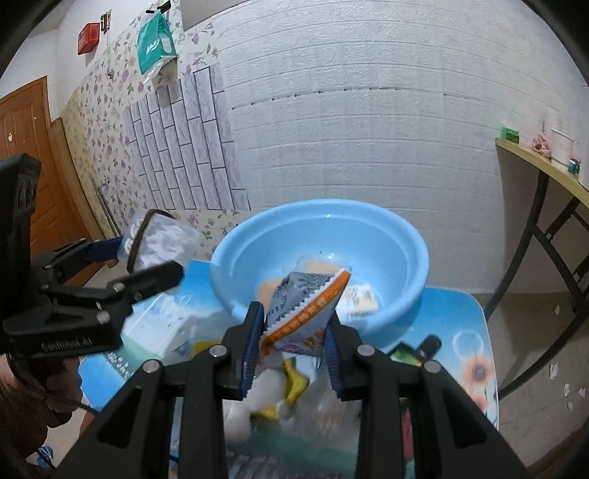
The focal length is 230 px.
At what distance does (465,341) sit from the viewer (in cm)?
20.1

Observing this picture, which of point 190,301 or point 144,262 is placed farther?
point 190,301

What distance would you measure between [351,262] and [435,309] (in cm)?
14.6

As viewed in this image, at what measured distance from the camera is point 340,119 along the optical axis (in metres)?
0.572

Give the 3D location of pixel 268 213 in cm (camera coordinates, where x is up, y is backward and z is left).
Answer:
(5.4, -34.5, 3.7)

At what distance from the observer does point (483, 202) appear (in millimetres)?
540

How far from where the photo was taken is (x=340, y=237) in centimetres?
34.7

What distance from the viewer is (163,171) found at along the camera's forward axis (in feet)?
2.879

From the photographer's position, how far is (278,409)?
0.160 metres

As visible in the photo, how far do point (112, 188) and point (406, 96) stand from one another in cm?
158.8

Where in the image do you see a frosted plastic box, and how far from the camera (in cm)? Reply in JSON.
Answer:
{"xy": [166, 328], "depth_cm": 29.0}

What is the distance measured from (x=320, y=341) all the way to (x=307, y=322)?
0.015 meters

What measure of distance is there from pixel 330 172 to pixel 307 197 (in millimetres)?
124

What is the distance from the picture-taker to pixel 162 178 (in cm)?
90.5

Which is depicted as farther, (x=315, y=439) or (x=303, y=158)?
(x=303, y=158)

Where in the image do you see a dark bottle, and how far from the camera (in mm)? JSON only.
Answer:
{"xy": [432, 346], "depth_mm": 192}

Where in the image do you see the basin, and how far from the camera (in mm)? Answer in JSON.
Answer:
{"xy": [258, 251], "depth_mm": 329}

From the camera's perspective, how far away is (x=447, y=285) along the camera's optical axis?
0.772 meters

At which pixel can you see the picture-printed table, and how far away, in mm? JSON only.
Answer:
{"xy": [468, 332], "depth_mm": 209}

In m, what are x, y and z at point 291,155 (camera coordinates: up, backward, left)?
(0.298, -0.686, 0.001)

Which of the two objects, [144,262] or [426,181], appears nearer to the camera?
[144,262]
